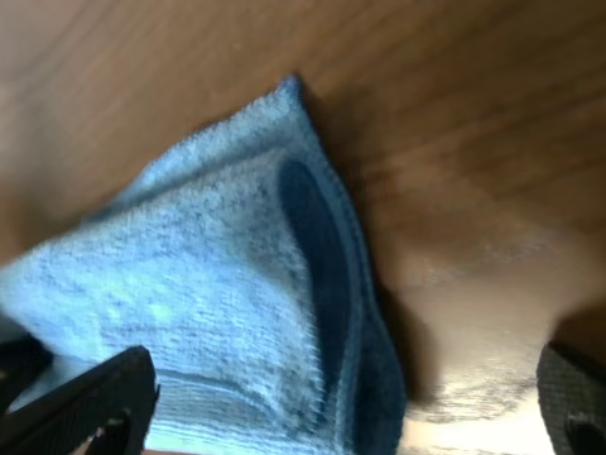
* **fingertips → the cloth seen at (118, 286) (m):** 0.121
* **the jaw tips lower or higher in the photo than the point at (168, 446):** higher
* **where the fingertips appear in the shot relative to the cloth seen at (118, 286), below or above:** below
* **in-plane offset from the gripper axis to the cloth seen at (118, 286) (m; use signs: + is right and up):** (-0.094, -0.024)
